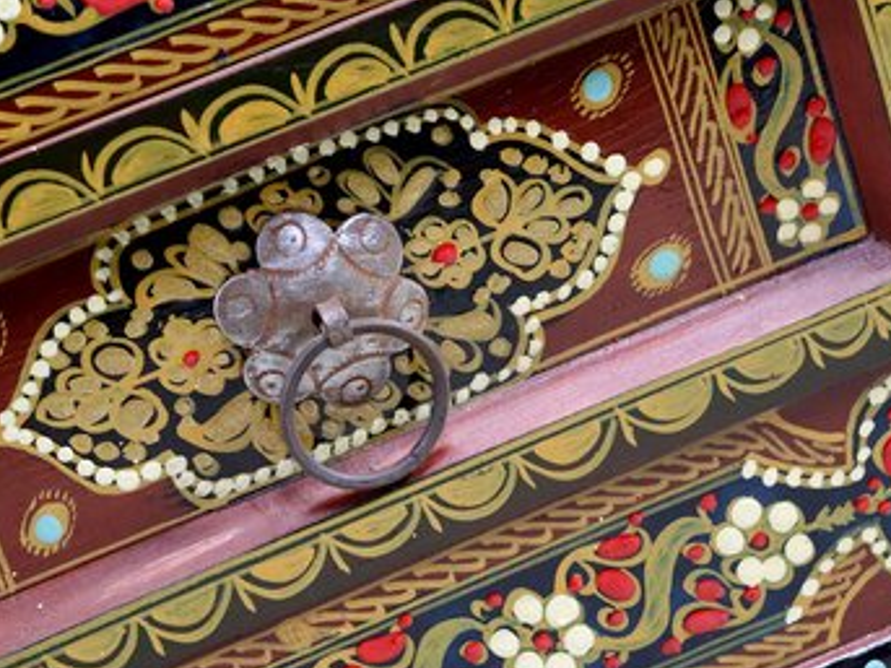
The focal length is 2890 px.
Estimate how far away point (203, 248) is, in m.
0.54
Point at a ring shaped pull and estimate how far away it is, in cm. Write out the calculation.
Pixel: (432, 417)
Opposite edges: (305, 471), (429, 339)
Size in pixels = √((429 - 305)² + (471 - 339)²) = 181 px
Physical size ≈ 3.4 cm
Depth = focal length · physical size / size in pixels = 2890 · 3.4 / 181 = 54.3 cm
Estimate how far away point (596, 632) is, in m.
0.57
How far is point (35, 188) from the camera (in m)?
0.52
